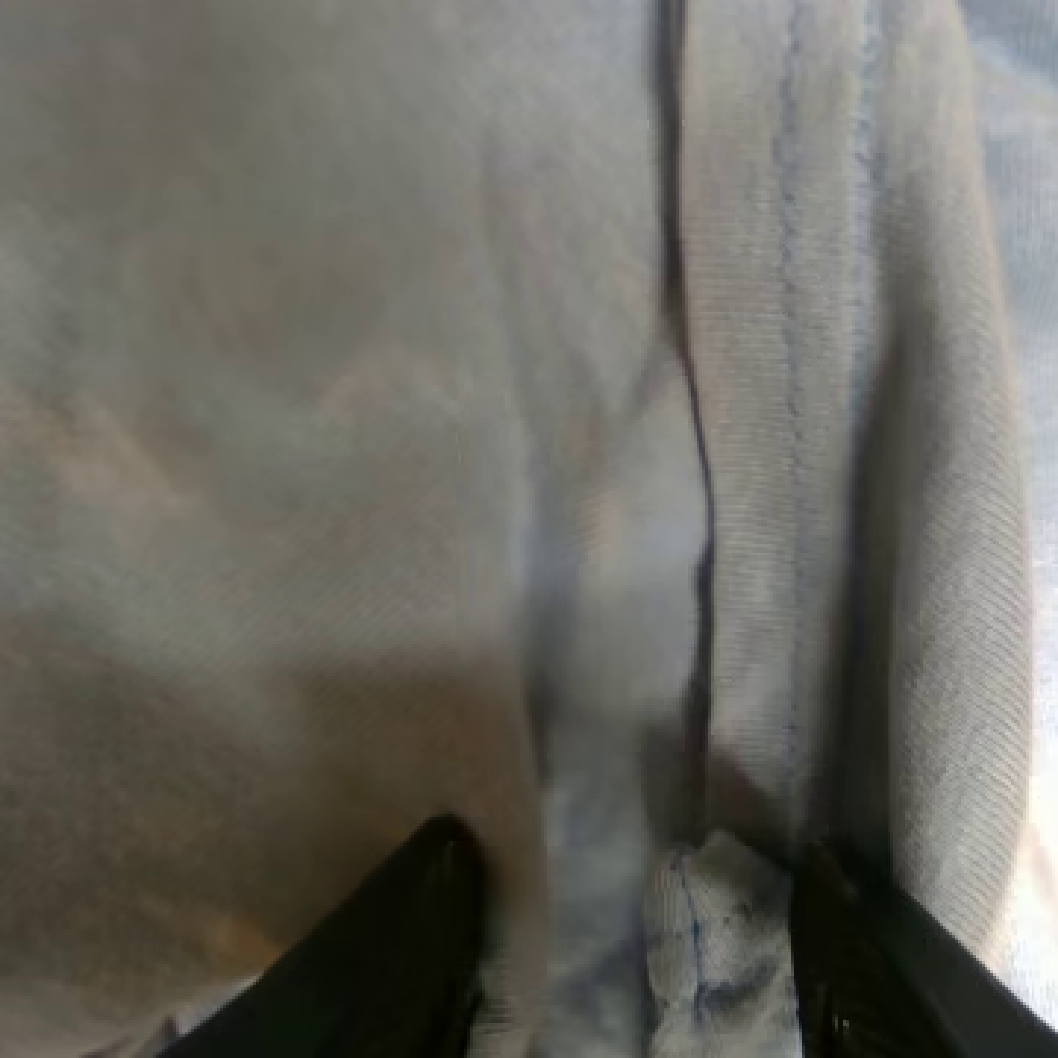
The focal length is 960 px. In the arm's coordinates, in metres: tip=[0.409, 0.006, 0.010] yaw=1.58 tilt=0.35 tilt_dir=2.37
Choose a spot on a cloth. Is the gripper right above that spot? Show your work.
Cloth: at (683, 436)
Going straight down, the gripper lands at: (614, 826)
Offset right in the image: about 0.007 m
Offset up in the image: about 0.042 m
Image right, in the arm's axes = (cos(yaw), sin(yaw)) = (cos(1.58), sin(1.58)) = (-0.009, 1.000)
Image up, in the arm's axes = (-sin(yaw), cos(yaw)) = (-1.000, -0.009)
Move = offset right * image right + offset up * image up = 0.007 * (-0.009, 1.000) + 0.042 * (-1.000, -0.009) = (-0.042, 0.007) m
Target = tip + move = (0.409, 0.006) + (-0.042, 0.007) = (0.367, 0.013) m
Length of the move = sqrt((-0.042)^2 + 0.007^2) = 0.043 m
Lined up (within 0.02 m)? 0.043 >= 0.02, so no
